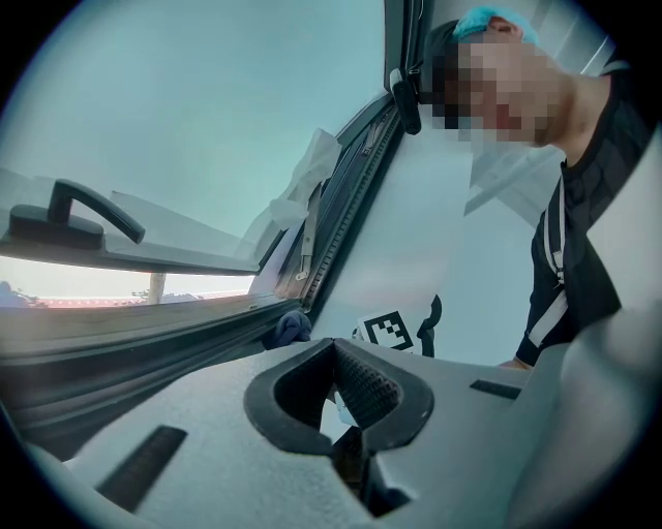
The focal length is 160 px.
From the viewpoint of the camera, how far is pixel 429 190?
395mm

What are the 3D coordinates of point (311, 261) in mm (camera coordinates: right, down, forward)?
(-48, 0, 389)

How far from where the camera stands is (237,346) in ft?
0.557

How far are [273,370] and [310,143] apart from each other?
1.406ft

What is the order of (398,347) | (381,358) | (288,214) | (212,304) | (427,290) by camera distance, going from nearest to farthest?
1. (381,358)
2. (398,347)
3. (212,304)
4. (288,214)
5. (427,290)

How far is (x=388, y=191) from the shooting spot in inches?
16.43

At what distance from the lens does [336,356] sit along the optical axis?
0.094 m

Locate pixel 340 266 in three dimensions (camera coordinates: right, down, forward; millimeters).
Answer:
(26, 11, 417)

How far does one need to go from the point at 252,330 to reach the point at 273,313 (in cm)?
6.1

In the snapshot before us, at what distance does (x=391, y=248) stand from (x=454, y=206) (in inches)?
9.49

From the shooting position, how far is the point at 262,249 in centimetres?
38.8

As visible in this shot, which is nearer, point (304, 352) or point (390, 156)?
point (304, 352)

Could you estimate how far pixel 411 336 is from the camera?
0.176 metres

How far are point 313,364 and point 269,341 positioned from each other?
0.622ft

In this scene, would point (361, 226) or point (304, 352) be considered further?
point (361, 226)

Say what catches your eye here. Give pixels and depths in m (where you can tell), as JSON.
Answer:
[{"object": "rail", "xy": [154, 342]}, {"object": "cloth", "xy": [288, 330], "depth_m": 0.236}]

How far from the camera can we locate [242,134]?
0.196 metres

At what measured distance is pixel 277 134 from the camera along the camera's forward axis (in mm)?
249
